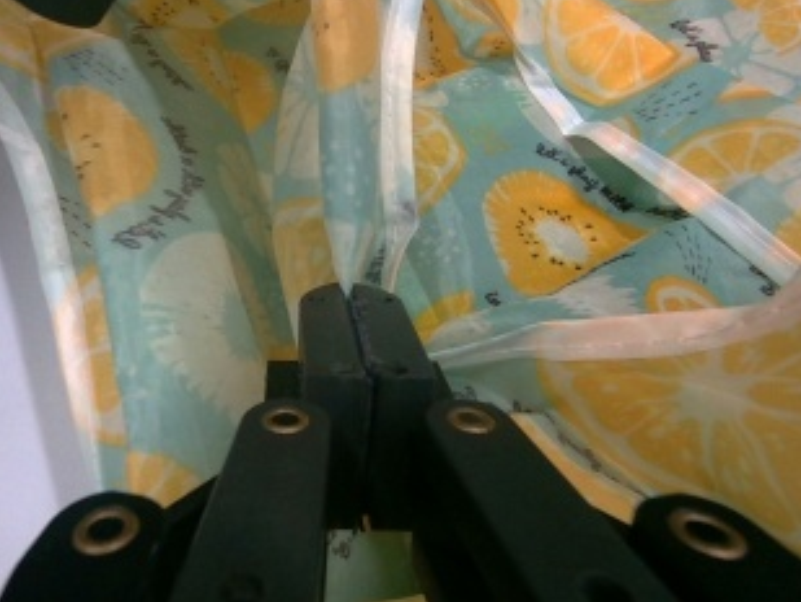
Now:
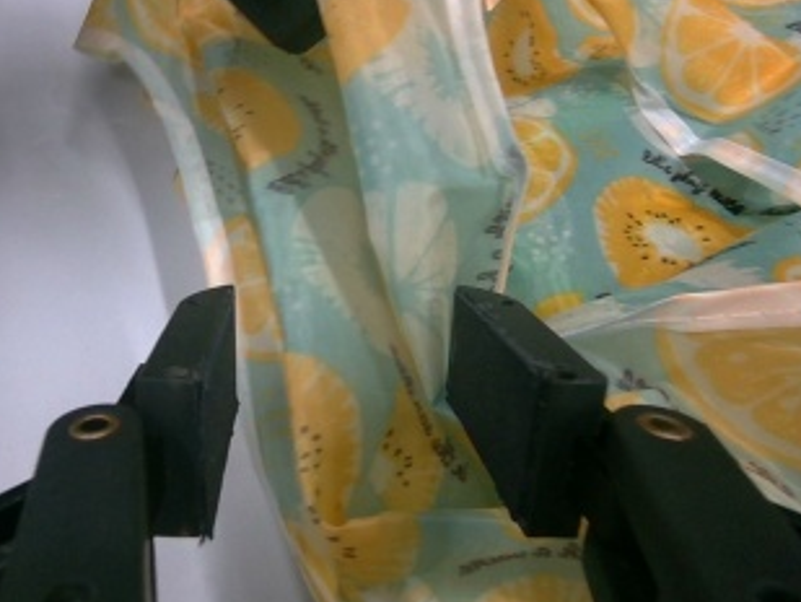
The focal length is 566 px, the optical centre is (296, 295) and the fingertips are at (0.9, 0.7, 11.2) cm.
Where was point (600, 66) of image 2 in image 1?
[497, 63]
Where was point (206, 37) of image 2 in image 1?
[53, 47]
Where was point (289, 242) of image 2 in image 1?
[135, 309]
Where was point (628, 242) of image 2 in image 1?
[520, 239]
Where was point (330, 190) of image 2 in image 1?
[191, 238]
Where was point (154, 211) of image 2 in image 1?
[10, 261]
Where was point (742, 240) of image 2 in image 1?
[624, 249]
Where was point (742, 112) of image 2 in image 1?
[623, 98]
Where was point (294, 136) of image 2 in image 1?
[148, 173]
